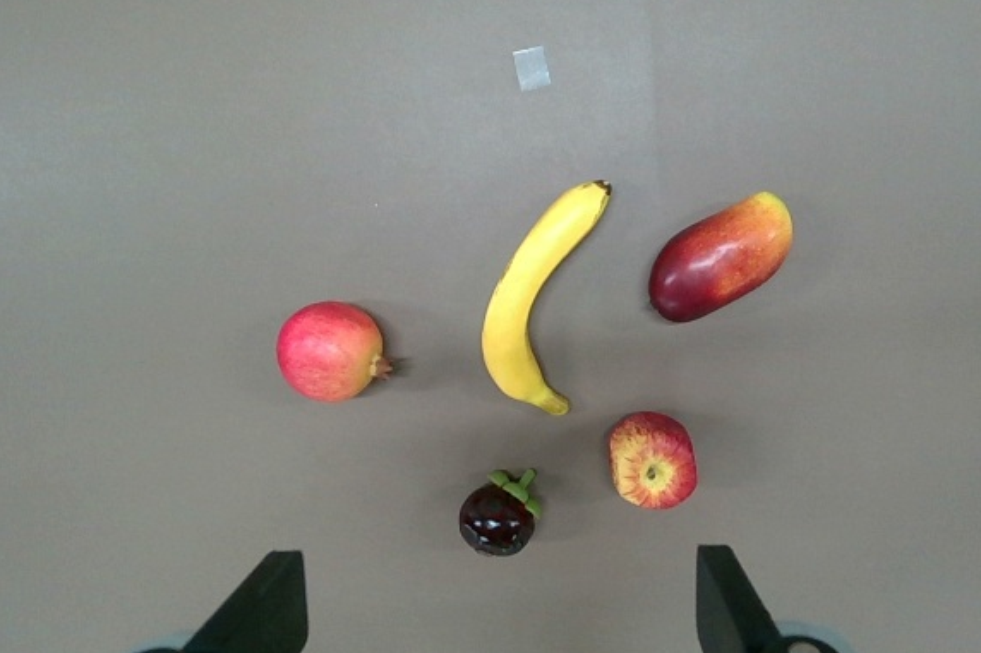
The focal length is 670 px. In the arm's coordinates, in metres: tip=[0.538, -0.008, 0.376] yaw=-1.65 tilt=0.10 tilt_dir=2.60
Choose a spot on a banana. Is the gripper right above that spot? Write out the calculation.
Banana: at (529, 297)
Where the gripper would land: (556, 304)
Error right in the picture ≈ -0.020 m
Error up in the picture ≈ 0.010 m
Picture right, in the arm's axes = (cos(yaw), sin(yaw)) = (cos(-1.65), sin(-1.65)) = (-0.079, -0.997)
Picture up, in the arm's axes = (-sin(yaw), cos(yaw)) = (0.997, -0.079)
Move = error right * picture right + error up * picture up = -0.020 * (-0.079, -0.997) + 0.010 * (0.997, -0.079) = (0.012, 0.019) m
Target = tip + move = (0.538, -0.008) + (0.012, 0.019) = (0.550, 0.011) m
Distance to move = sqrt(0.012^2 + 0.019^2) = 0.022 m
Lined up (within 0.02 m)? 0.022 >= 0.02, so no
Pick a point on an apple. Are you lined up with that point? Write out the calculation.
Apple: at (654, 461)
Where the gripper would land: (556, 304)
Error right in the picture ≈ 0.074 m
Error up in the picture ≈ -0.109 m
Picture right, in the arm's axes = (cos(yaw), sin(yaw)) = (cos(-1.65), sin(-1.65)) = (-0.079, -0.997)
Picture up, in the arm's axes = (-sin(yaw), cos(yaw)) = (0.997, -0.079)
Move = error right * picture right + error up * picture up = 0.074 * (-0.079, -0.997) + (-0.109) * (0.997, -0.079) = (-0.115, -0.065) m
Target = tip + move = (0.538, -0.008) + (-0.115, -0.065) = (0.423, -0.073) m
Distance to move = sqrt((-0.115)^2 + (-0.065)^2) = 0.132 m
Lined up (within 0.02 m)? 0.132 >= 0.02, so no
